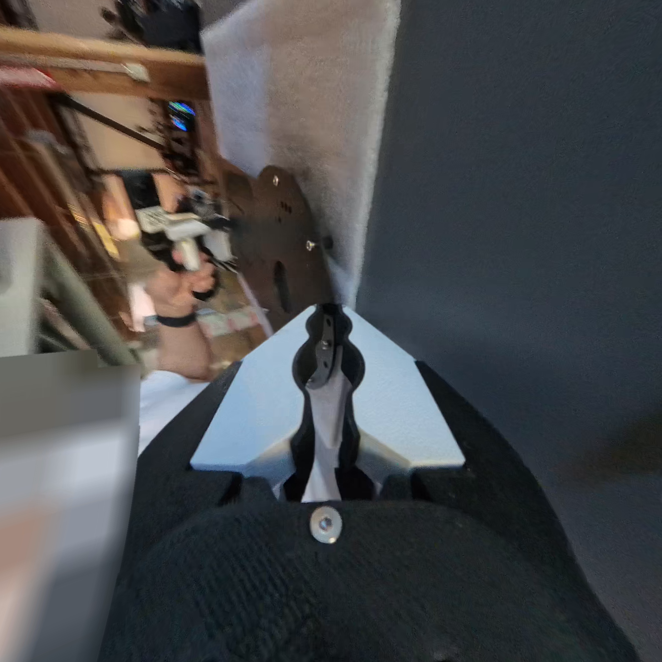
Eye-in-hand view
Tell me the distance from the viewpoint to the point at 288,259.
around 18.5 cm
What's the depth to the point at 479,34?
around 6.6 cm
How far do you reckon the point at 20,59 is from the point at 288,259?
around 352.5 cm
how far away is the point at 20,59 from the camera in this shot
around 205.2 cm
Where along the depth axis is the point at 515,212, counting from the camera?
around 6.8 cm
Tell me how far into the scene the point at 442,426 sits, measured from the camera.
around 7.3 cm
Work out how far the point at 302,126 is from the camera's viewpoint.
around 14.5 cm
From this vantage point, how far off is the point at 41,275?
around 271.1 cm
